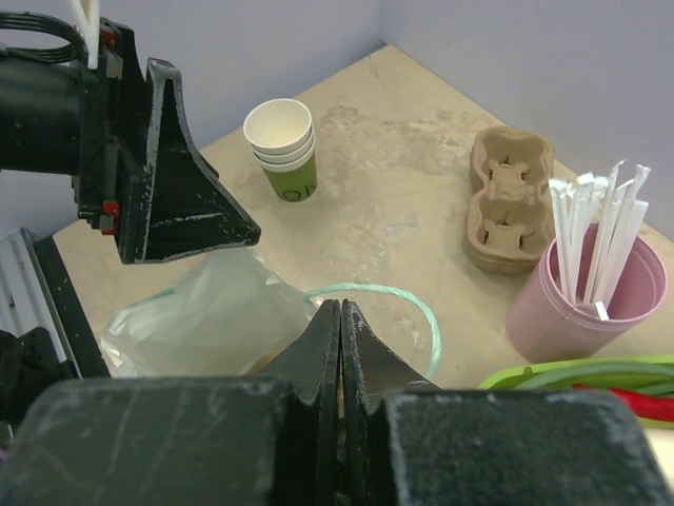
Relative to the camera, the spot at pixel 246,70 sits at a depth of 712mm.
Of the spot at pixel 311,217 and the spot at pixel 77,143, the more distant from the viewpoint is the spot at pixel 311,217.
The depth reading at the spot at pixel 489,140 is 581mm.
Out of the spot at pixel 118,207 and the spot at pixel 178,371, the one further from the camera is the spot at pixel 178,371.
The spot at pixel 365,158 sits 675mm from the camera.
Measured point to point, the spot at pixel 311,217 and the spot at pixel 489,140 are 279mm apart.
